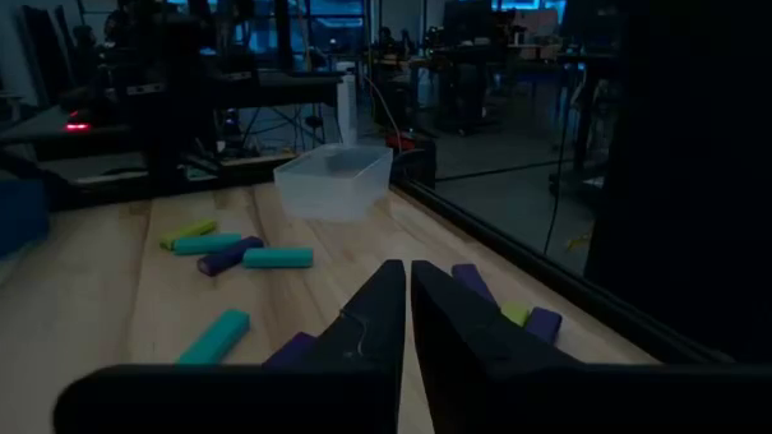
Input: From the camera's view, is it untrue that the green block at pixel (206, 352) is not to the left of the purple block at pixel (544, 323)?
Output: yes
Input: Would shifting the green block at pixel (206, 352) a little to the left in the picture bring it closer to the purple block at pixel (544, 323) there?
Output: no
